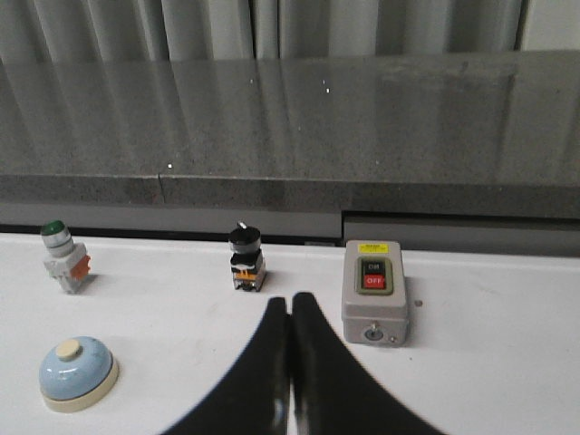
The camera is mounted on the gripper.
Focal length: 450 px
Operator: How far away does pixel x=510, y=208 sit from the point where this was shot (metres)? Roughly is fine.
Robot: The camera is 0.49 m from pixel x=510, y=208.
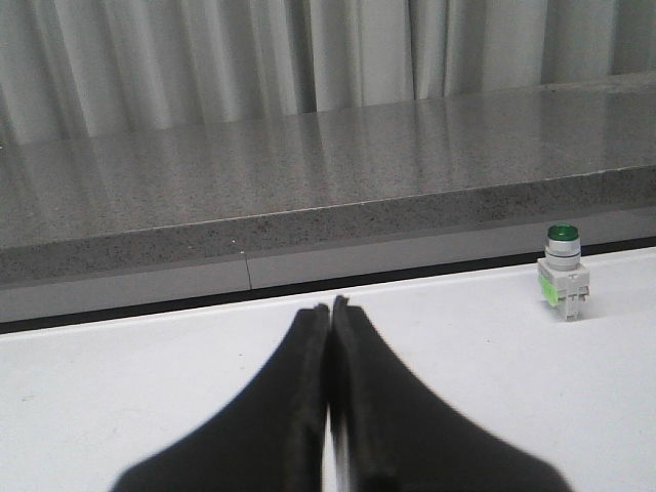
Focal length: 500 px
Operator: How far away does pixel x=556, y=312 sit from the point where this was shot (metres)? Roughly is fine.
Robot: The camera is 0.46 m from pixel x=556, y=312.
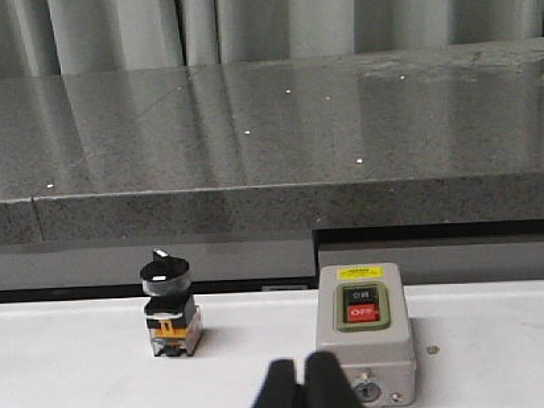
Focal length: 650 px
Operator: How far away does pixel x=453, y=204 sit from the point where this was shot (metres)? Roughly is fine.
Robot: The camera is 0.49 m from pixel x=453, y=204.
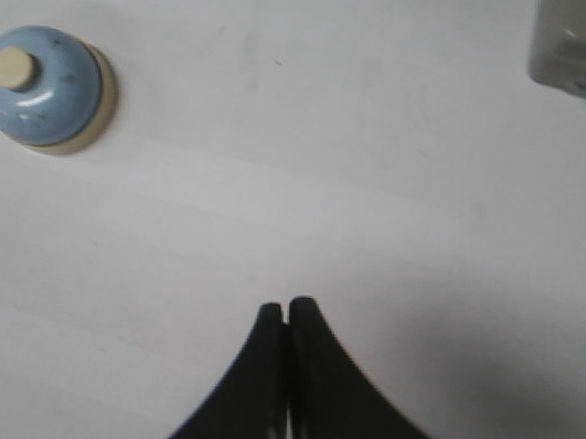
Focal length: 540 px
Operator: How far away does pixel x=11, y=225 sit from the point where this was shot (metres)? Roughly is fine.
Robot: The camera is 0.29 m from pixel x=11, y=225.
